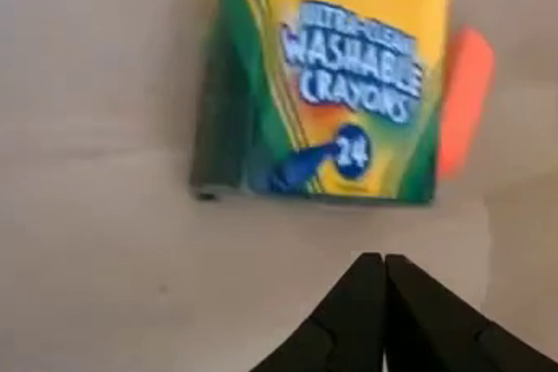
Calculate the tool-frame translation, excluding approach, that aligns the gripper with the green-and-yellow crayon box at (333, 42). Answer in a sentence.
The sideways and vertical offset from the gripper's axis to the green-and-yellow crayon box at (333, 42) is 0.9 centimetres left and 4.3 centimetres up.

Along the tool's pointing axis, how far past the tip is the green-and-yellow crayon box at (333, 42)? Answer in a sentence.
The along-axis distance from the fingertips to the green-and-yellow crayon box at (333, 42) works out to 5.3 centimetres.

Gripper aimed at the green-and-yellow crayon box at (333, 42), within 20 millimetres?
no

